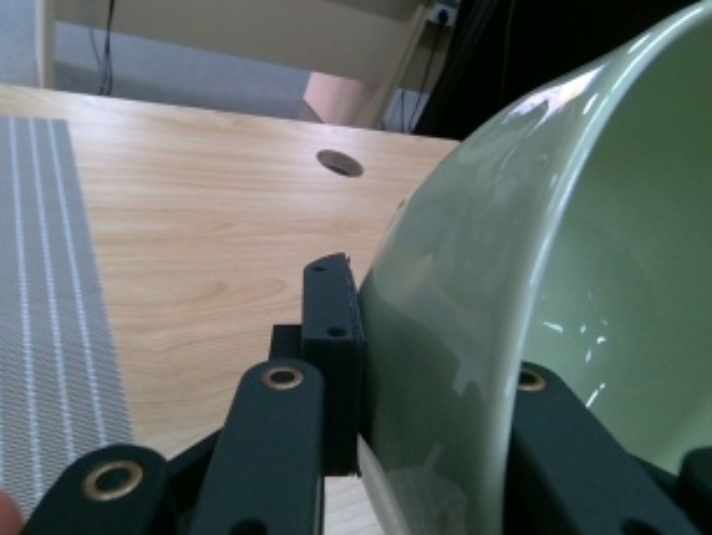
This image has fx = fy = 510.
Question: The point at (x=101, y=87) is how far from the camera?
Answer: about 61.1 inches

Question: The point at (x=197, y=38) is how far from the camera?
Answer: about 60.2 inches

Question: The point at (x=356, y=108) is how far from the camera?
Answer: about 85.7 inches

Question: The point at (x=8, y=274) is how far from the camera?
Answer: about 10.1 inches

